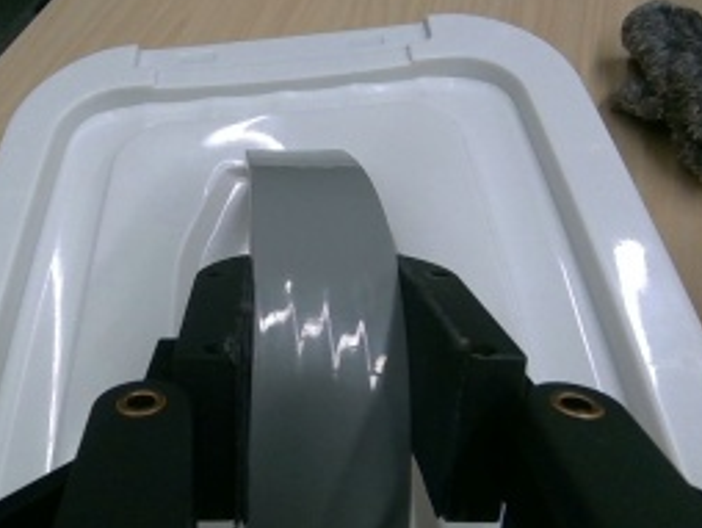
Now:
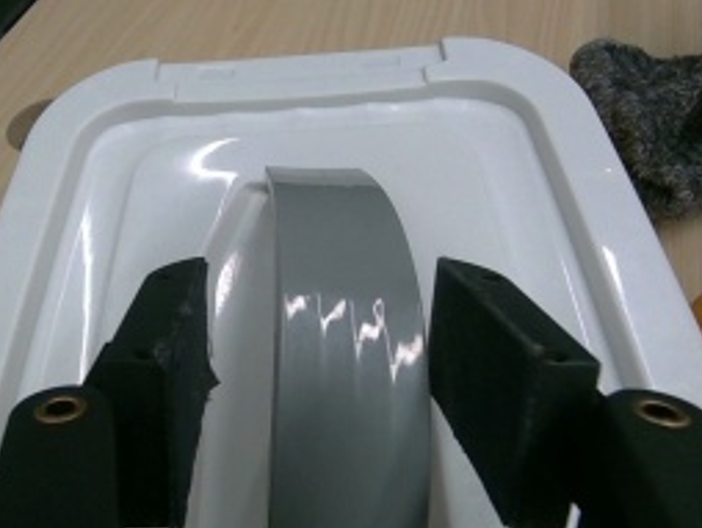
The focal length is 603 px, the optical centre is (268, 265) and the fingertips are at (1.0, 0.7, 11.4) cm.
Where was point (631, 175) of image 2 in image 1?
[676, 139]
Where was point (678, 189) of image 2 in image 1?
out of view
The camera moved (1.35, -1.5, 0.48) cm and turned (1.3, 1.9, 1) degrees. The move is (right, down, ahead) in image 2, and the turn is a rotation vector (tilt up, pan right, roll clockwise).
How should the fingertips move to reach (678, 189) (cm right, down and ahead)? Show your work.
In image 1: out of view, so can't triangulate
Estimated depth ~ 26.9 cm
Right of the camera ~ 18.5 cm
Down from the camera ~ -3.5 cm
From the fingertips = (right, down, depth) - fingertips = (18.5, -3.5, 26.9) - (1.0, 0.7, 11.4) = (17.5, -4.2, 15.5) cm
Would closing now pinch that exact spot? no
